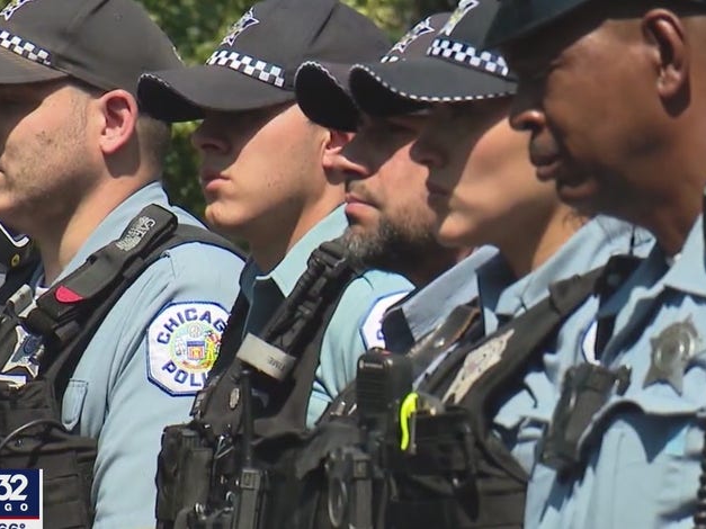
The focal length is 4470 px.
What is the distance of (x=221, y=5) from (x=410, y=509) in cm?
1431

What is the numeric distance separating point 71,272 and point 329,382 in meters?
1.99

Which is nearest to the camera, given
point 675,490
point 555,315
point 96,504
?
point 675,490

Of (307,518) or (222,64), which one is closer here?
(307,518)

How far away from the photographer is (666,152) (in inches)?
274

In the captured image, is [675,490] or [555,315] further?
[555,315]

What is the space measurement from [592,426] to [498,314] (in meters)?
1.57

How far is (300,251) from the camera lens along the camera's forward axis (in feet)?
35.8

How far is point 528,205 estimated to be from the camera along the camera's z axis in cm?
849

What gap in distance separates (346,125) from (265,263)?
1131mm

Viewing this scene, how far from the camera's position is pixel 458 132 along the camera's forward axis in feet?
28.8

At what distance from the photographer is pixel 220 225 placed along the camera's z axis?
36.9 feet

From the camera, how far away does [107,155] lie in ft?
40.4

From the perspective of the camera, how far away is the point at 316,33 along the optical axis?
37.6 ft

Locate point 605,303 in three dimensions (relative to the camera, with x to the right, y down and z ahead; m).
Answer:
(0.42, 0.06, 7.41)

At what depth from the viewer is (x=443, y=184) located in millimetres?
8639

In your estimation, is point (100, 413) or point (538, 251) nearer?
point (538, 251)

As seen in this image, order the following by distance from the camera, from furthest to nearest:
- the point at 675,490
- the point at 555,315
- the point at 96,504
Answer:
the point at 96,504, the point at 555,315, the point at 675,490

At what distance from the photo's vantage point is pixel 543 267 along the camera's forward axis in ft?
27.1

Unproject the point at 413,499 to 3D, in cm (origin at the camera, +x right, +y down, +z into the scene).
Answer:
(11, 41, 776)

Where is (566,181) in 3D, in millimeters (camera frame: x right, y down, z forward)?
(342, -132, 7146)

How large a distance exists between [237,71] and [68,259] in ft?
4.30

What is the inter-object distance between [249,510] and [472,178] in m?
1.14
